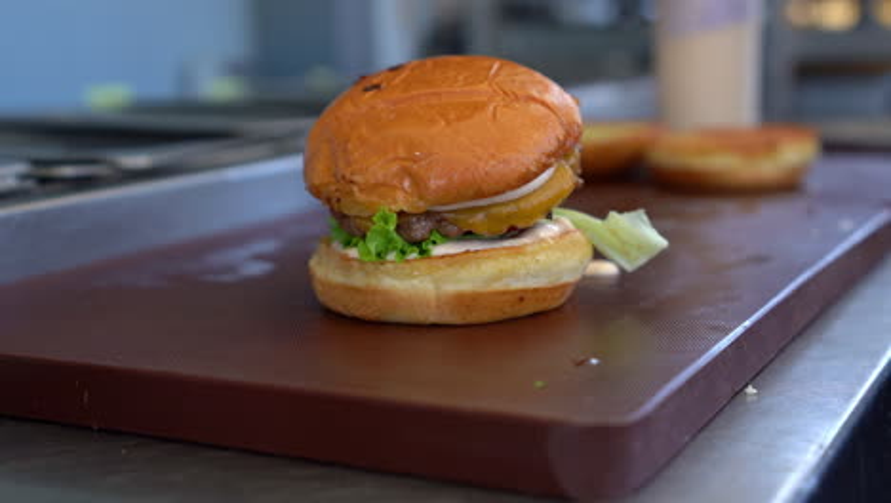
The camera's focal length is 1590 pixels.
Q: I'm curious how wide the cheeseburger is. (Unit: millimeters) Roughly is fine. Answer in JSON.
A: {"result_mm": 108}
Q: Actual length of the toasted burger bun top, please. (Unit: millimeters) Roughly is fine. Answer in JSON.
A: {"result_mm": 107}
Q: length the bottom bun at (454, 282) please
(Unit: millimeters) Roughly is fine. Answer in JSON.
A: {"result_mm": 102}
